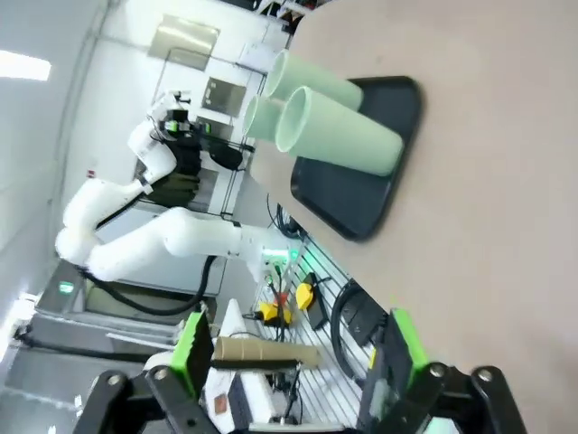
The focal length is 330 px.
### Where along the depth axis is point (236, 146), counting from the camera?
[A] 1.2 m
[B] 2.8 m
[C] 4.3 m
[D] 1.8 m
C

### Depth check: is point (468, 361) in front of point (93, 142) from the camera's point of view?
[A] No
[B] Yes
B

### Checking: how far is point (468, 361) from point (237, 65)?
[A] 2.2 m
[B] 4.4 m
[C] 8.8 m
B

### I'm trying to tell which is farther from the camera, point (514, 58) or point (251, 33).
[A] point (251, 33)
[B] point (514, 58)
A

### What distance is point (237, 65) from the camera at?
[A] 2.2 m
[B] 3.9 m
B

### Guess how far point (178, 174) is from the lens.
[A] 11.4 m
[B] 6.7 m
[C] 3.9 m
C

